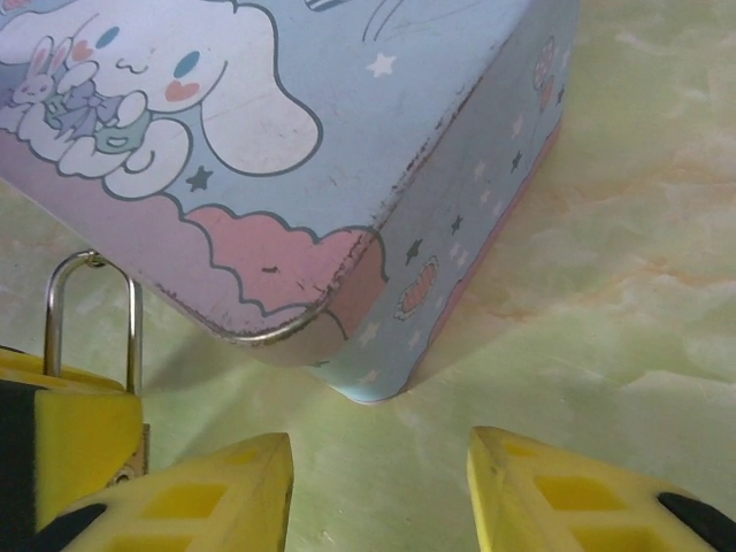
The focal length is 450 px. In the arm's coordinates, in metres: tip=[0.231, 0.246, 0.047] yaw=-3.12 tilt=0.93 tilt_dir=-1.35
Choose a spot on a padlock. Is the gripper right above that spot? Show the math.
Padlock: pixel (75, 436)
Spot straight below the gripper: (415, 465)
Gap right in the picture ~ -0.072 m
Gap up in the picture ~ 0.006 m
Picture right, in the arm's axes = (cos(yaw), sin(yaw)) = (cos(-3.12), sin(-3.12)) = (-1.000, -0.022)
Picture up, in the arm's axes = (-sin(yaw), cos(yaw)) = (0.022, -1.000)
Move = gap right * picture right + gap up * picture up = -0.072 * (-1.000, -0.022) + 0.006 * (0.022, -1.000) = (0.072, -0.004) m
Goal = tip + move = (0.231, 0.246) + (0.072, -0.004) = (0.303, 0.242) m
Distance to move = sqrt(0.072**2 + (-0.004)**2) = 0.072 m
Lined up (within 0.02 m)? 0.072 >= 0.02, so no
